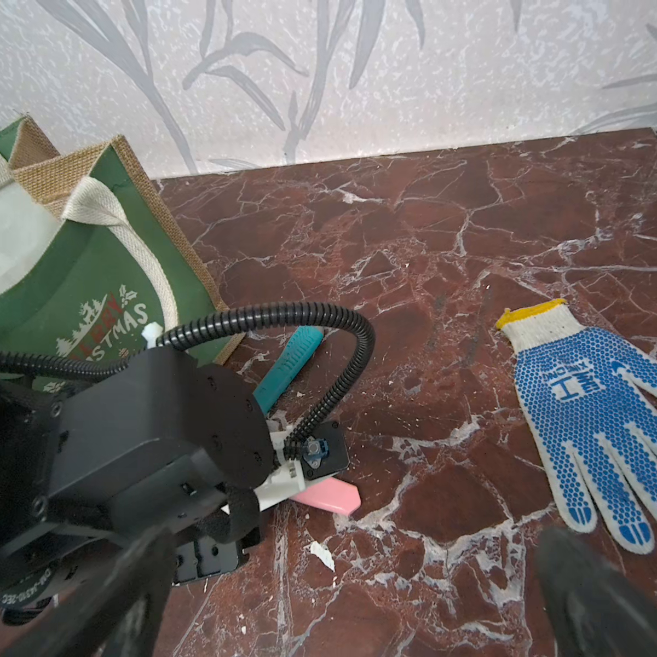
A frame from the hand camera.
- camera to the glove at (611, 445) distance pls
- Depth: 31.4 cm.
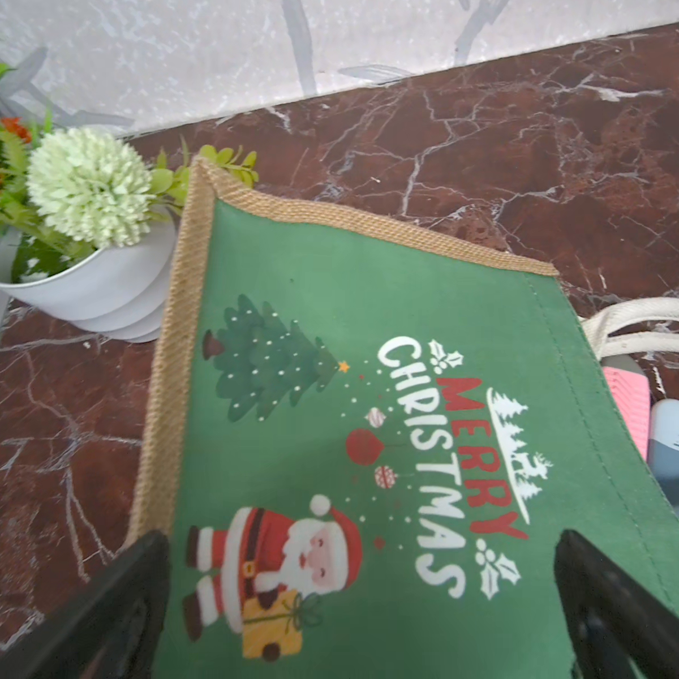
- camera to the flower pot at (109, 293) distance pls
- Depth: 27.0 cm.
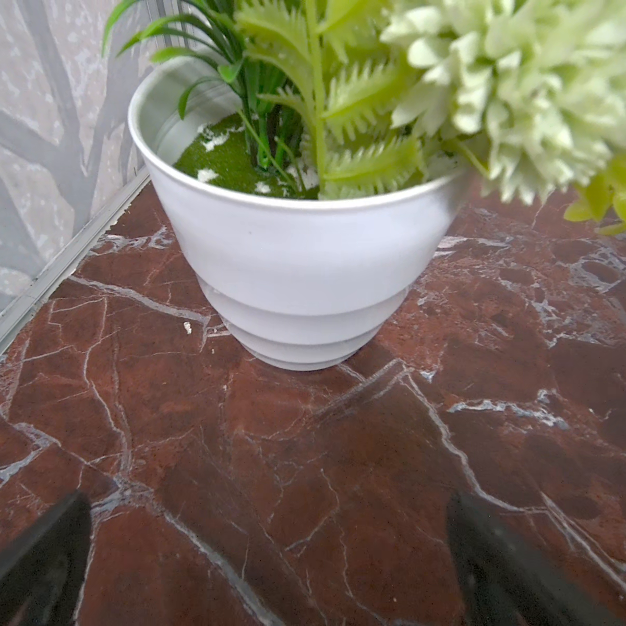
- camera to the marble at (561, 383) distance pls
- Depth: 18.3 cm.
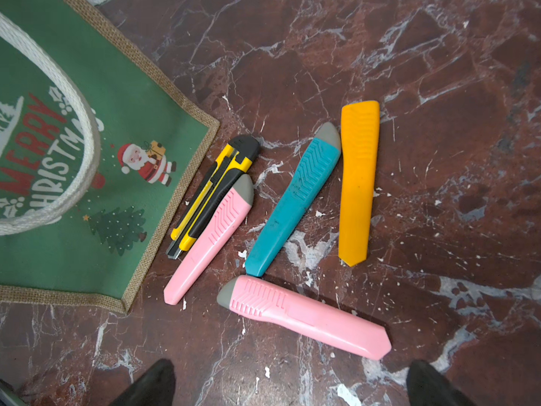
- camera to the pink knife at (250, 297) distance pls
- Depth: 23.4 cm.
